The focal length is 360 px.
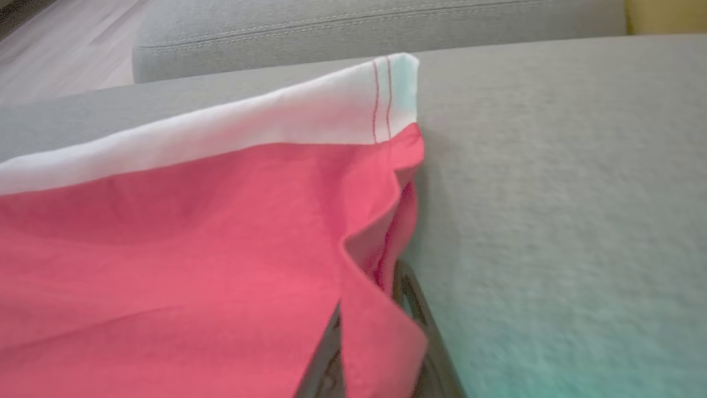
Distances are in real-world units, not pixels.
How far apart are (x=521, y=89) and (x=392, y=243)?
107 millimetres

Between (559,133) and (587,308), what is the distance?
74mm

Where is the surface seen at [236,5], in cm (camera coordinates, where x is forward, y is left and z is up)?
(40.8, 12.2, 20.0)

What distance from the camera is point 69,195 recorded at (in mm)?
138

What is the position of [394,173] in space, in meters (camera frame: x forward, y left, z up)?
(0.118, -0.013, 0.008)

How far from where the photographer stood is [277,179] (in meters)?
0.130

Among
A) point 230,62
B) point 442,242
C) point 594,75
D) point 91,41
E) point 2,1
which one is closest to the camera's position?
point 442,242

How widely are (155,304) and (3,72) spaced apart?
209.8cm

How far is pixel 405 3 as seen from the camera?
0.356 metres

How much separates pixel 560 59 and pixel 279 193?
0.503 ft

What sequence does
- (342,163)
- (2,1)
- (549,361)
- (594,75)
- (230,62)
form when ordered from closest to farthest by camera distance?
1. (549,361)
2. (342,163)
3. (594,75)
4. (230,62)
5. (2,1)

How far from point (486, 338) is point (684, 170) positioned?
0.091 meters

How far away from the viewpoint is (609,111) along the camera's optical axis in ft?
0.457

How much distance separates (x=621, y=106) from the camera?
0.462 feet

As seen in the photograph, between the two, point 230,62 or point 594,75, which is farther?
point 230,62

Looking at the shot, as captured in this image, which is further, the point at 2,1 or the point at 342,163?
the point at 2,1

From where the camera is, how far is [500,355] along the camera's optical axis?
0.270 feet

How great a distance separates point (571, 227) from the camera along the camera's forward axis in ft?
0.338

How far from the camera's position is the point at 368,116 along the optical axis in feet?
0.456

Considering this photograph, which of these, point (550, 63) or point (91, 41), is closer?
point (550, 63)

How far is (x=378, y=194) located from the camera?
0.113 m

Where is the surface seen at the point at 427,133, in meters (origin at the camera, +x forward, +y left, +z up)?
(0.151, -0.030, 0.027)
